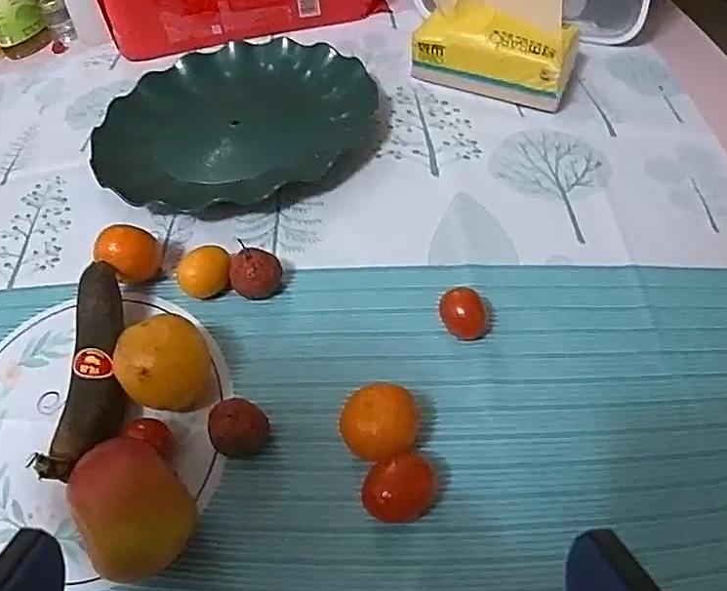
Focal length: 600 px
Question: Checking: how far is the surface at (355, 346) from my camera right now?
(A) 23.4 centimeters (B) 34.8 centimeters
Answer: B

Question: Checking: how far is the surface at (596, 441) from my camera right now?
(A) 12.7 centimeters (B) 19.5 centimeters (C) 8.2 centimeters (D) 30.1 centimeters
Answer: D

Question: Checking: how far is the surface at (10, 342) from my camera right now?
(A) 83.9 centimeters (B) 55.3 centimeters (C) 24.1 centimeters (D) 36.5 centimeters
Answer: D

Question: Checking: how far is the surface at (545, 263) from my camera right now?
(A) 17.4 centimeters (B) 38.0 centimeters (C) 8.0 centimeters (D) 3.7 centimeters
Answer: B

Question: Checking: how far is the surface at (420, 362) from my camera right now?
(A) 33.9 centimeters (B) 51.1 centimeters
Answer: A

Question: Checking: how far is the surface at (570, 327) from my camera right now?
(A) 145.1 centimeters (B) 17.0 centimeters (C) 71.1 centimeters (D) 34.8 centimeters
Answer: D

